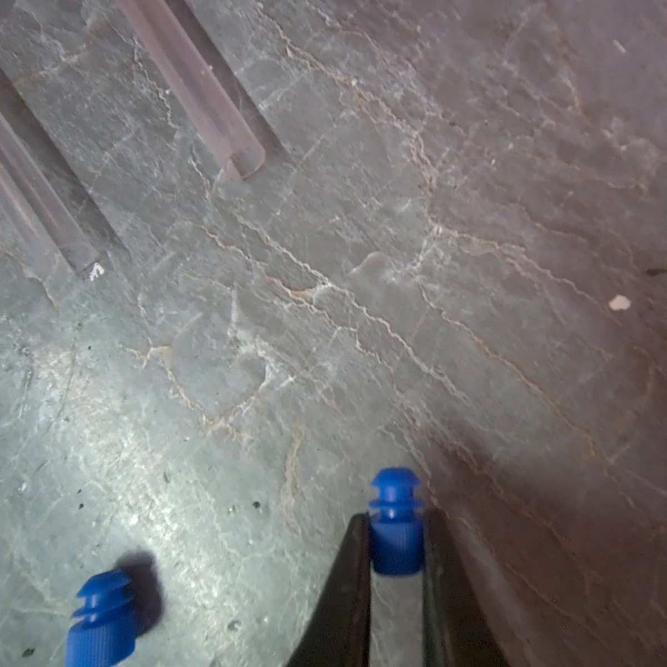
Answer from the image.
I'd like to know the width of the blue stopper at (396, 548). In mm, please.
12 mm

